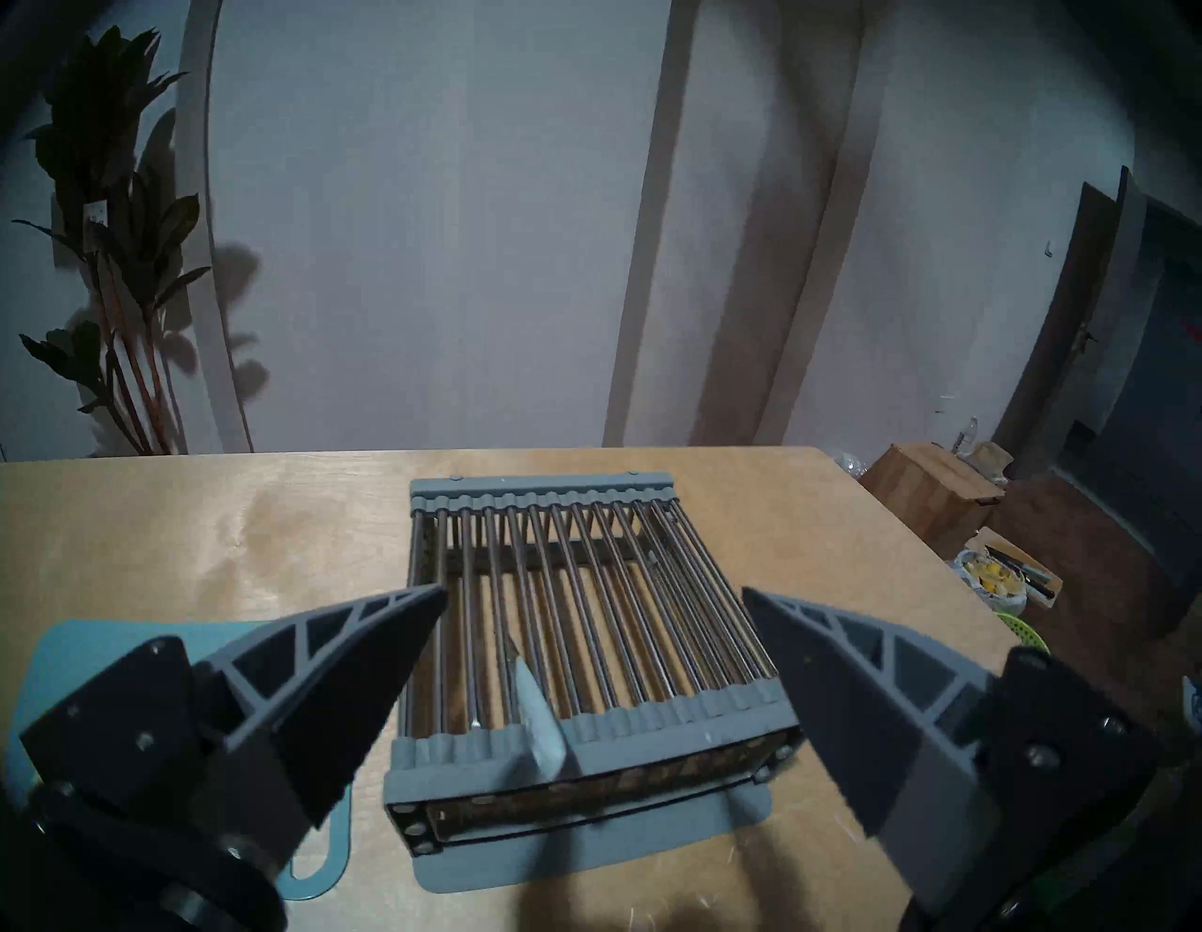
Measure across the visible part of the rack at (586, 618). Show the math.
True size ≈ 25.6 cm
Opposite edges: (586, 474), (594, 865)
Size in the image = √((594 − 586)² + (865 − 474)²) = 391 px
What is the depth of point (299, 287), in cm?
134.6
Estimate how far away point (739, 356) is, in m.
1.88
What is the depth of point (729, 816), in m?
0.25
